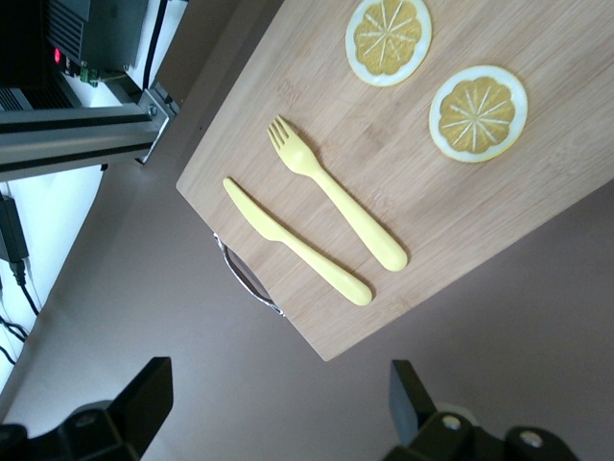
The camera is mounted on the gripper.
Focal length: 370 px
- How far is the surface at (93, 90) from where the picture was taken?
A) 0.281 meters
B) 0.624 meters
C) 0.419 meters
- C
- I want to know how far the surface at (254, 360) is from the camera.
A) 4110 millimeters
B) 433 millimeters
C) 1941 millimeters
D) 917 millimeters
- B
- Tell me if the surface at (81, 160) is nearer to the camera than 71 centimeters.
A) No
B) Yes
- B
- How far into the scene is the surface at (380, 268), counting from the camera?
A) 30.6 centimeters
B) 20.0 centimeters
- A
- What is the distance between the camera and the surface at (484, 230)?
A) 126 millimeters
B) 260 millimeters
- B
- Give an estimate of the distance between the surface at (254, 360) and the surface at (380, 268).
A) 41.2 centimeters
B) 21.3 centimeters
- B
